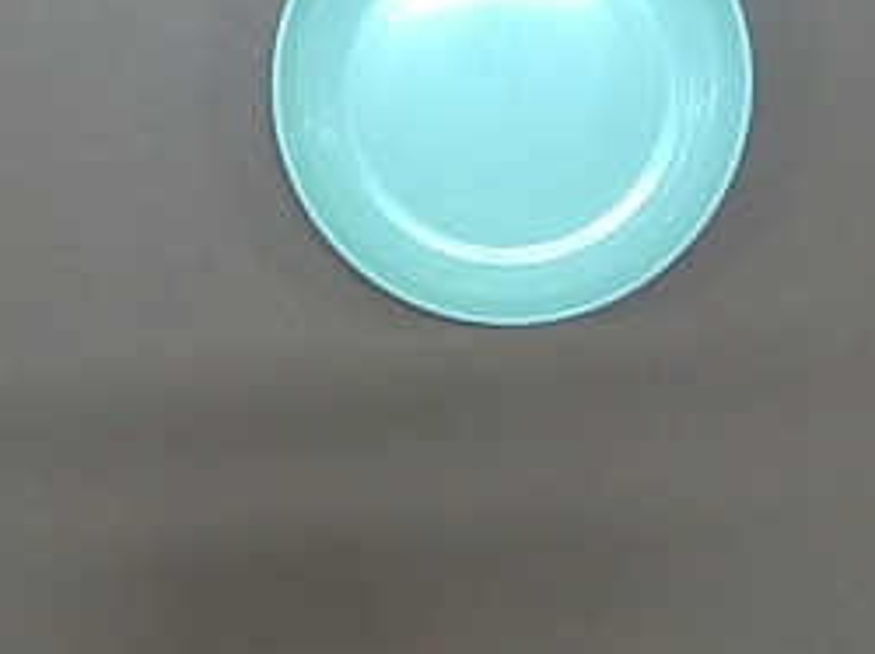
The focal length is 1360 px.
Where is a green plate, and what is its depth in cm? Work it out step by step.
Position in the image: (516, 61)
Edge pixels: (274, 83), (750, 83)
Apparent size = 750 - 274 = 476 px
True size ~ 19.7 cm
Depth = focal length * true size / apparent size = 1360 * 19.7 / 476 = 56.3 cm
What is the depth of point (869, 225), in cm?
59.4
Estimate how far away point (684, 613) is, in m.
0.612
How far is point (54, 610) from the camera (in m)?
0.606
